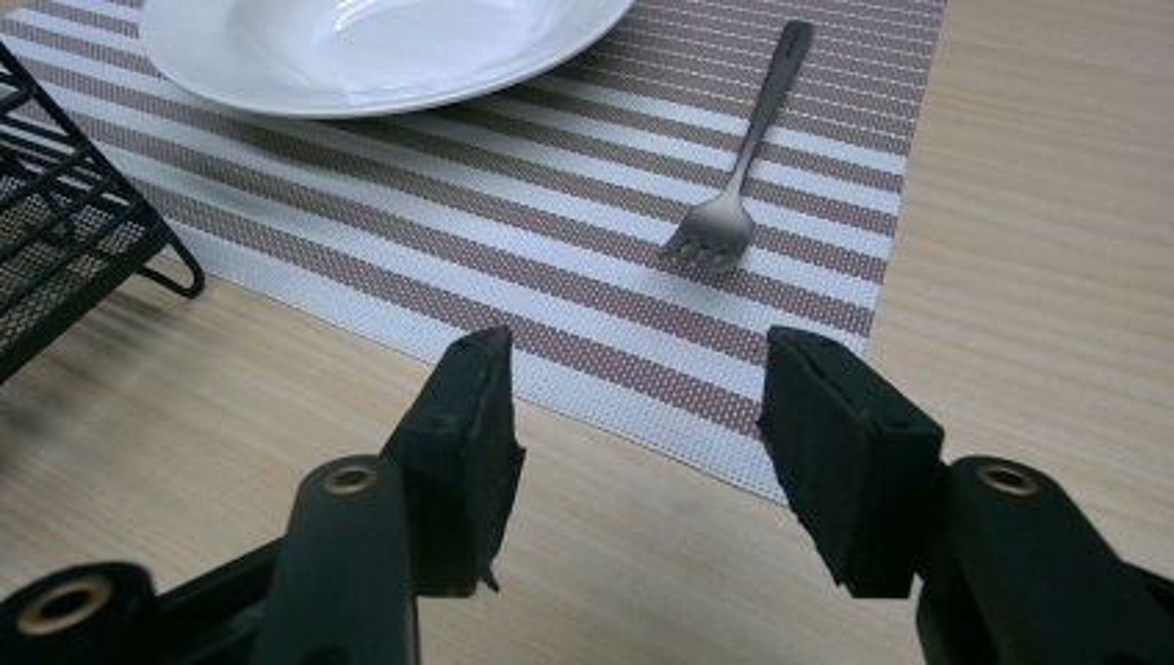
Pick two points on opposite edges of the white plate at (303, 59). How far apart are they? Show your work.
Physical size ≈ 15.6 cm
Opposite edges: (148, 58), (569, 58)
Size in the image = 569 - 148 = 421 px
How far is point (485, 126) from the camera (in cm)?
24.7
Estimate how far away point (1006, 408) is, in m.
0.164
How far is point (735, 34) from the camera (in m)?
0.282
